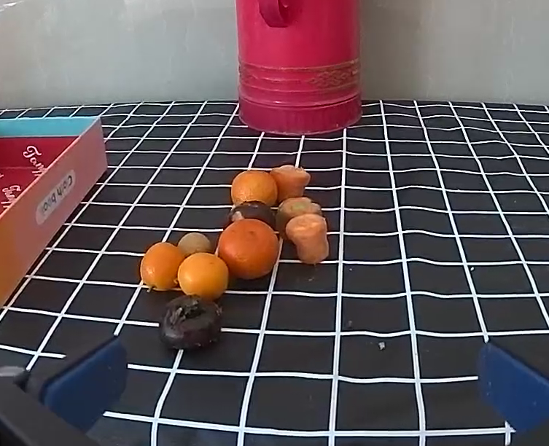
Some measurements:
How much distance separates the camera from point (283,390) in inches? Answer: 11.1 inches.
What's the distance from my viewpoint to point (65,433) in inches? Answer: 2.7 inches.
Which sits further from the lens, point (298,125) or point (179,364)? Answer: Point (298,125).
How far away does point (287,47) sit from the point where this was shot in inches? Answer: 21.8 inches.
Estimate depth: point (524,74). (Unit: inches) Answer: 26.3 inches.
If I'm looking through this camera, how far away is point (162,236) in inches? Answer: 16.8 inches.
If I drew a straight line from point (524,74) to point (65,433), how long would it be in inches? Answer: 29.2 inches.
